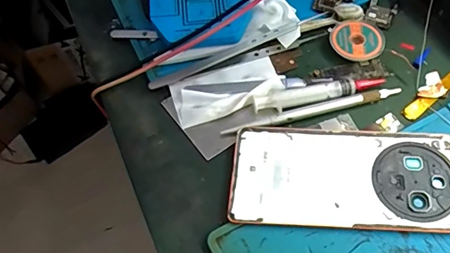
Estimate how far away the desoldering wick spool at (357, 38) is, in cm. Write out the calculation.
Endpoints: (329, 40), (385, 40)
True size ~ 4.8 cm
Size in the image = 385 - 329 = 56 px
Focal length ~ 420 px
Distance from the camera = focal length * true size / size in the image = 420 * 4.8 / 56 = 36.0 cm
